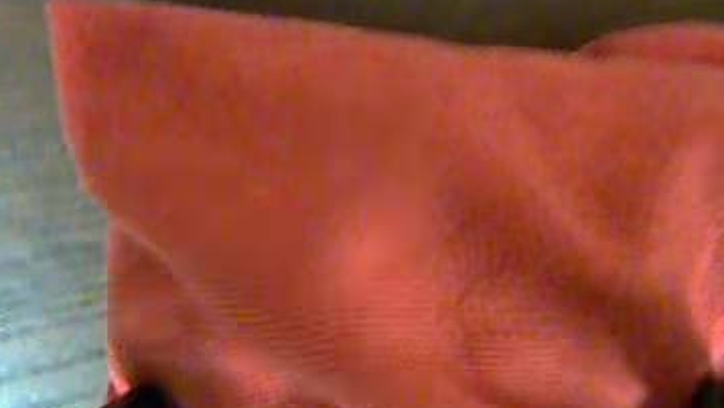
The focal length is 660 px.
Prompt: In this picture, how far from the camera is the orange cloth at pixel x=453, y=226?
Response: I'd say 0.089 m.

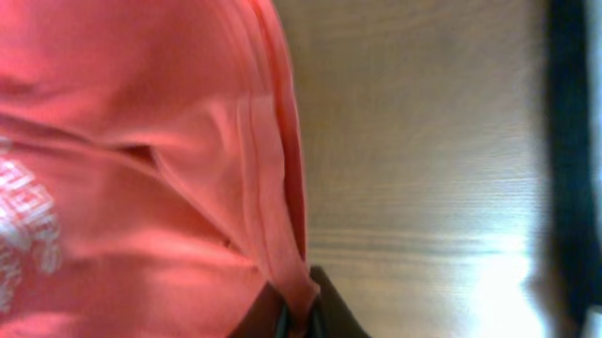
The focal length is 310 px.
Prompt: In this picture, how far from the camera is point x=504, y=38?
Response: I'd say 0.179 m.

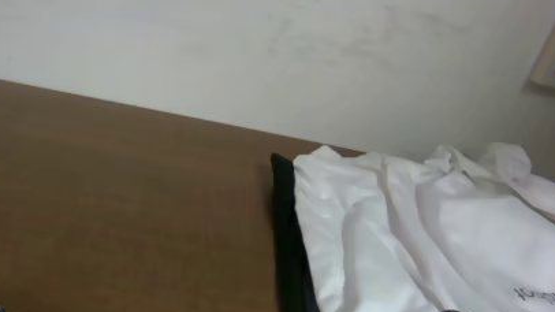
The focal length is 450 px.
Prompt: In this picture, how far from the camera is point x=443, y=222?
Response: I'd say 0.423 m.

